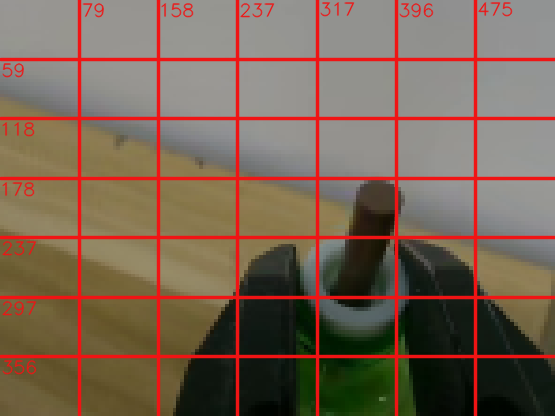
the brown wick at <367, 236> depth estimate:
8cm
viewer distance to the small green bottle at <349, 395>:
9cm
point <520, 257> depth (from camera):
18cm
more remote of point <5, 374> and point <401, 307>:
point <5, 374>
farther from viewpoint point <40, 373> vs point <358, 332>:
point <40, 373>
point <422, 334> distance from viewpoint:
8cm
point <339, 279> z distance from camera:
9cm
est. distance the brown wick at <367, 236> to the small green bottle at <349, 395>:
4cm
